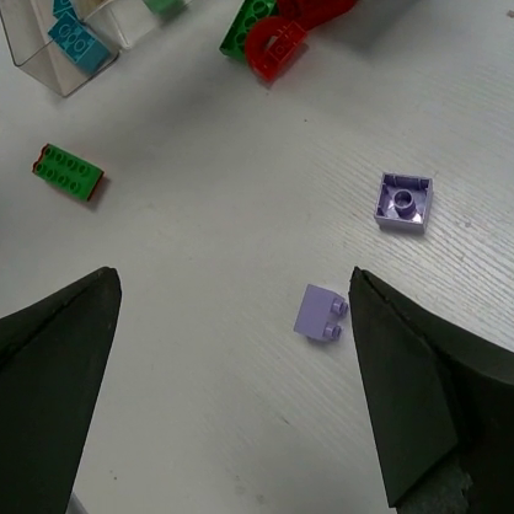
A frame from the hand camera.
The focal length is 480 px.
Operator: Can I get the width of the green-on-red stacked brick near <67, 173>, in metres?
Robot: 0.031 metres
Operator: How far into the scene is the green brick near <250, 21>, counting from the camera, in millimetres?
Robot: 415 millimetres
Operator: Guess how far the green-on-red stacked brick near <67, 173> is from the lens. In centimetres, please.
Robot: 42.0 centimetres
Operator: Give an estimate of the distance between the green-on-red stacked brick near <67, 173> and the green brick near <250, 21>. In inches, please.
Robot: 8.2 inches
